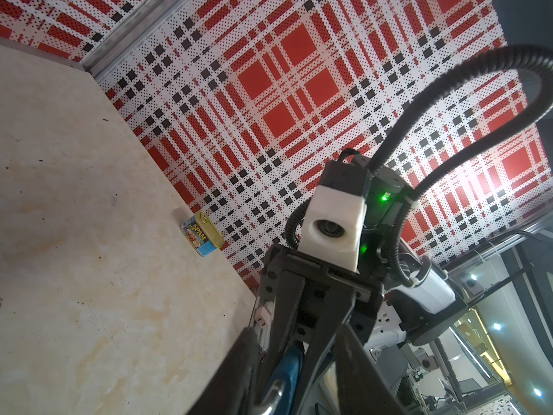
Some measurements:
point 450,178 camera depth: 645 mm
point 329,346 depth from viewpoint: 149 mm
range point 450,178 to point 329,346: 709 mm
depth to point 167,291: 458 mm
